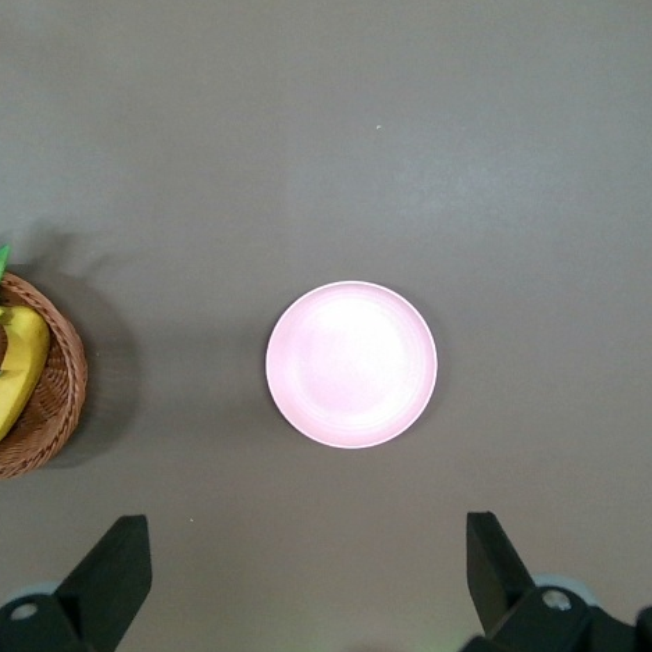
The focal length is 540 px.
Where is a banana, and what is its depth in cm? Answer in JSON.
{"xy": [27, 331], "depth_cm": 57.6}
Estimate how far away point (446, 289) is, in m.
0.627
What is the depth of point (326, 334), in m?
0.626
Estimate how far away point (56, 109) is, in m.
0.605
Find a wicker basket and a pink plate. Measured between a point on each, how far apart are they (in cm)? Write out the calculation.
Wicker basket: at (42, 430), depth ≈ 63.4 cm
Pink plate: at (351, 352), depth ≈ 62.9 cm
Offset in the image plane ≈ 37.8 cm
Depth offset = 63.4 − 62.9 = 0.5 cm
Distance = √(offset in the image plane² + depth offset²) = √(37.8² + 0.5²) = 37.8 cm
